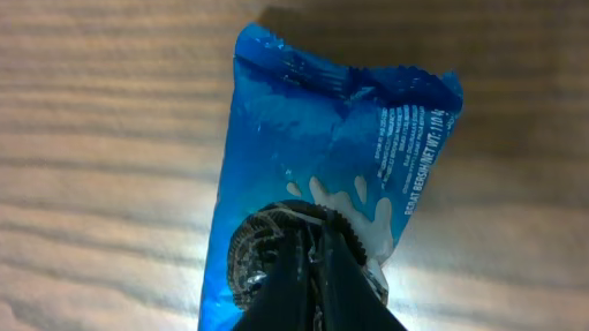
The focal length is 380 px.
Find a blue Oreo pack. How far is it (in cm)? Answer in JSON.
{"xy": [341, 129], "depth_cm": 9.2}
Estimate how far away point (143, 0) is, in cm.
12.1
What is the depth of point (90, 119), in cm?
12.7
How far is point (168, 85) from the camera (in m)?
0.122
